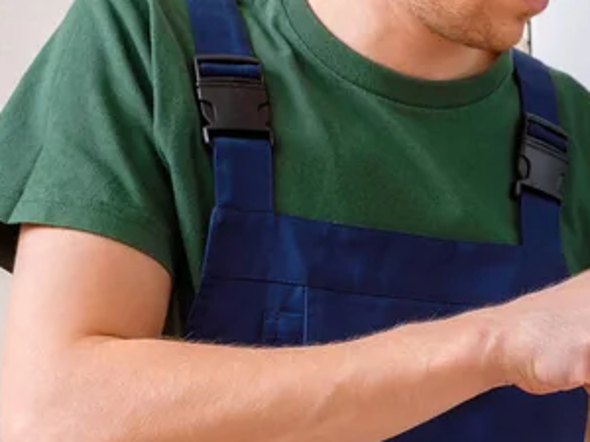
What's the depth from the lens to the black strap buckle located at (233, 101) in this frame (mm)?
1015
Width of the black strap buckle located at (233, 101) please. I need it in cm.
4.5
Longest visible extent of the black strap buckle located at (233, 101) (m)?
0.069
